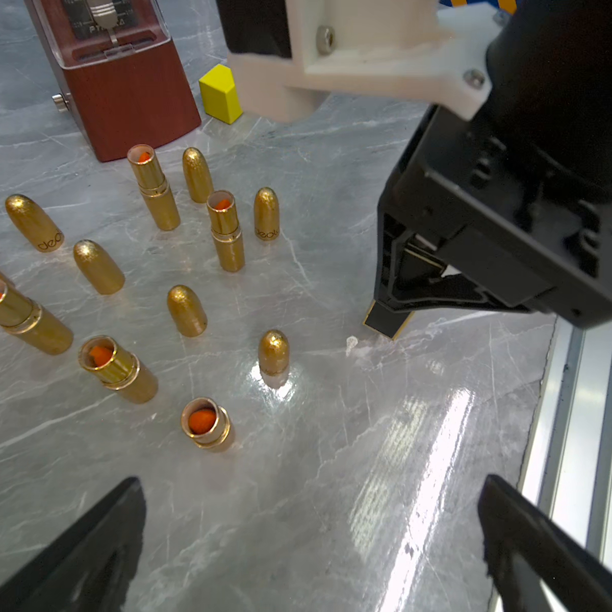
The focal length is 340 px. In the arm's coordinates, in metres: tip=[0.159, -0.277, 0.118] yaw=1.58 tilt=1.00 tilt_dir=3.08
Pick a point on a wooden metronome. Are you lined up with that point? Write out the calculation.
Wooden metronome: at (126, 94)
Going straight down, the gripper lands at: (295, 502)
Error right in the picture: about -0.135 m
Error up in the picture: about 0.249 m
Picture right, in the arm's axes = (cos(yaw), sin(yaw)) = (cos(1.58), sin(1.58)) = (-0.009, 1.000)
Picture up, in the arm's axes = (-sin(yaw), cos(yaw)) = (-1.000, -0.009)
Move = error right * picture right + error up * picture up = -0.135 * (-0.009, 1.000) + 0.249 * (-1.000, -0.009) = (-0.248, -0.137) m
Target = tip + move = (0.159, -0.277) + (-0.248, -0.137) = (-0.089, -0.414) m
Length of the move = sqrt((-0.248)^2 + (-0.137)^2) = 0.283 m
Lined up (within 0.02 m)? 0.283 >= 0.02, so no
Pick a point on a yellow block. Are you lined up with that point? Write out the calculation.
Yellow block: at (218, 87)
Going straight down, the gripper lands at: (295, 502)
Error right in the picture: about -0.074 m
Error up in the picture: about 0.290 m
Picture right, in the arm's axes = (cos(yaw), sin(yaw)) = (cos(1.58), sin(1.58)) = (-0.009, 1.000)
Picture up, in the arm's axes = (-sin(yaw), cos(yaw)) = (-1.000, -0.009)
Move = error right * picture right + error up * picture up = -0.074 * (-0.009, 1.000) + 0.290 * (-1.000, -0.009) = (-0.289, -0.077) m
Target = tip + move = (0.159, -0.277) + (-0.289, -0.077) = (-0.130, -0.354) m
Length of the move = sqrt((-0.289)^2 + (-0.077)^2) = 0.299 m
Lined up (within 0.02 m)? 0.299 >= 0.02, so no
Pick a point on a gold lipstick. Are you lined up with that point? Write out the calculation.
Gold lipstick: at (14, 311)
Going straight down, the gripper lands at: (295, 502)
Error right in the picture: about -0.145 m
Error up in the picture: about 0.078 m
Picture right, in the arm's axes = (cos(yaw), sin(yaw)) = (cos(1.58), sin(1.58)) = (-0.009, 1.000)
Picture up, in the arm's axes = (-sin(yaw), cos(yaw)) = (-1.000, -0.009)
Move = error right * picture right + error up * picture up = -0.145 * (-0.009, 1.000) + 0.078 * (-1.000, -0.009) = (-0.077, -0.146) m
Target = tip + move = (0.159, -0.277) + (-0.077, -0.146) = (0.082, -0.423) m
Length of the move = sqrt((-0.077)^2 + (-0.146)^2) = 0.165 m
Lined up (within 0.02 m)? 0.165 >= 0.02, so no
